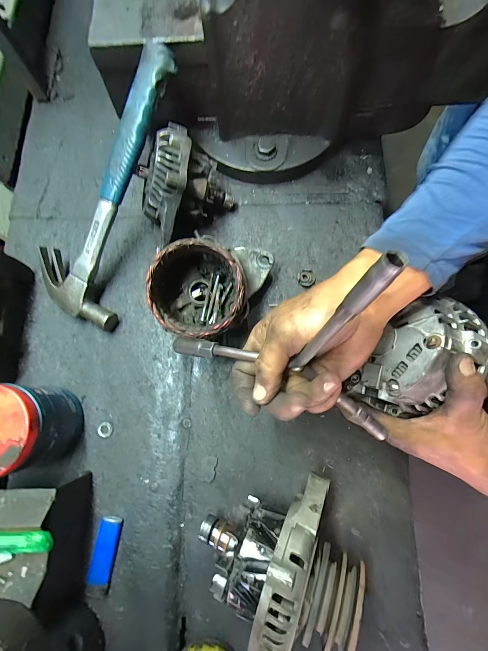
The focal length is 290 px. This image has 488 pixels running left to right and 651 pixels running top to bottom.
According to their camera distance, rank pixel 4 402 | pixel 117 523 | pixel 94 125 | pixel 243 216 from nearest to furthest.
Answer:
1. pixel 4 402
2. pixel 117 523
3. pixel 243 216
4. pixel 94 125

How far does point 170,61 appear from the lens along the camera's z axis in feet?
1.052

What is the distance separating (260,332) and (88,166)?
459mm

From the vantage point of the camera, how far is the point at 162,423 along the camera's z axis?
382mm

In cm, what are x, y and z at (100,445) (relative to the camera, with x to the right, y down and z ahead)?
(-18.6, 15.6, 37.9)

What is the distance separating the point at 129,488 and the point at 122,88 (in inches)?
20.46

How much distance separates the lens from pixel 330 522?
0.361 m

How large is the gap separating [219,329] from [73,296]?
0.222 meters

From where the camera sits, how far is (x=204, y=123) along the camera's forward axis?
1.429ft

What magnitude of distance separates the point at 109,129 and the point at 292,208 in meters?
0.351

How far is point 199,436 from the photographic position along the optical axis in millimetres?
379

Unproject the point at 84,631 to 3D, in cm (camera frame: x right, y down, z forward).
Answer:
(-16.8, 32.4, 31.0)

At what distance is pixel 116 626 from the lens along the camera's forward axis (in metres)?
0.332

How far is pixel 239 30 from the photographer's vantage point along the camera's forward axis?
305mm

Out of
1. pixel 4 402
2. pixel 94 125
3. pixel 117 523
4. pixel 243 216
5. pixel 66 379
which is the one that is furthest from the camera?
pixel 94 125

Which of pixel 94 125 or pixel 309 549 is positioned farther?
pixel 94 125

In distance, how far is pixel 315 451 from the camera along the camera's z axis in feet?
1.235

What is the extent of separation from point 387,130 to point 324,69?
0.161m

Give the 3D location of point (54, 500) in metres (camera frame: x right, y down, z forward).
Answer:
(-0.194, 0.180, 0.300)

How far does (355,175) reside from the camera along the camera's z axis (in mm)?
453

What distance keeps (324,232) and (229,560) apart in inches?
16.44

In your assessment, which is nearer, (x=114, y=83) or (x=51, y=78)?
(x=114, y=83)

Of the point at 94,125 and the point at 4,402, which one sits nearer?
the point at 4,402
